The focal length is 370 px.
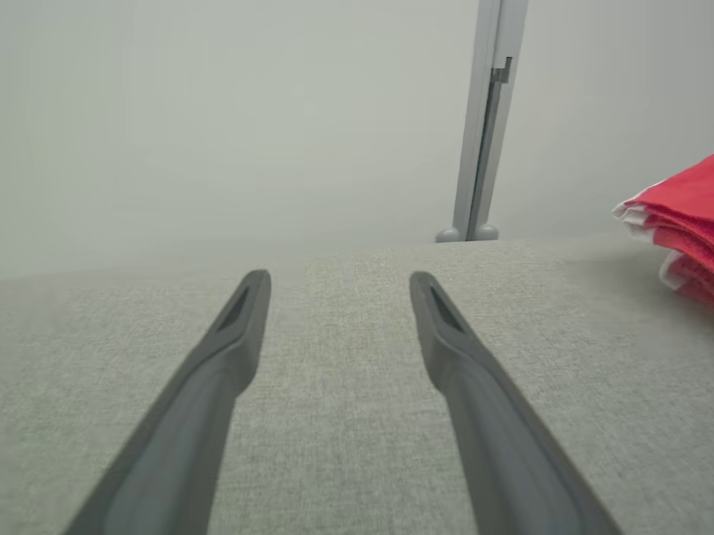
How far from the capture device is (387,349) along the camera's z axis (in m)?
0.204

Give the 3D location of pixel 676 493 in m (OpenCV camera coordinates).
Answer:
(0.118, 0.084, 0.133)

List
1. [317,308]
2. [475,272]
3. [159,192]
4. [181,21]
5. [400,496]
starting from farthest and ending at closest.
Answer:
[159,192] → [181,21] → [475,272] → [317,308] → [400,496]

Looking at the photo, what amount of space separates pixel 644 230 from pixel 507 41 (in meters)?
0.389

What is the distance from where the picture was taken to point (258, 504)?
13.6cm

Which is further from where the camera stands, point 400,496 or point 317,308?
point 317,308

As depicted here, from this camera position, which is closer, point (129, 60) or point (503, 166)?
point (129, 60)

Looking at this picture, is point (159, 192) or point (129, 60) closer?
point (129, 60)

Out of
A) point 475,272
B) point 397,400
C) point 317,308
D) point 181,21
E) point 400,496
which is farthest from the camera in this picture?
point 181,21

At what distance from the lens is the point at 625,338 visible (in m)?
0.204

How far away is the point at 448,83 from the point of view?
51.4 cm

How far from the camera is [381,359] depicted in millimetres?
198

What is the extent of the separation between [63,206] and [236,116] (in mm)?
325

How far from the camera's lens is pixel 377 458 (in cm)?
15.0

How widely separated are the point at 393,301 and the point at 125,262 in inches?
22.13

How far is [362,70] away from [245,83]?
0.163 m

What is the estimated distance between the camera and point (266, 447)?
156 mm

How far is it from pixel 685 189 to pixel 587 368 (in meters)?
0.141

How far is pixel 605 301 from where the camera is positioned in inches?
9.28

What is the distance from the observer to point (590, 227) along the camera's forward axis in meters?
0.664

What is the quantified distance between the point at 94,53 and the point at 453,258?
1.756 ft

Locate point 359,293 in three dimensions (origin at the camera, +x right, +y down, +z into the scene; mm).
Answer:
(2, 18, 256)

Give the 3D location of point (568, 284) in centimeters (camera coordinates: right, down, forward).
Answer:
(14.7, 1.1, 25.5)
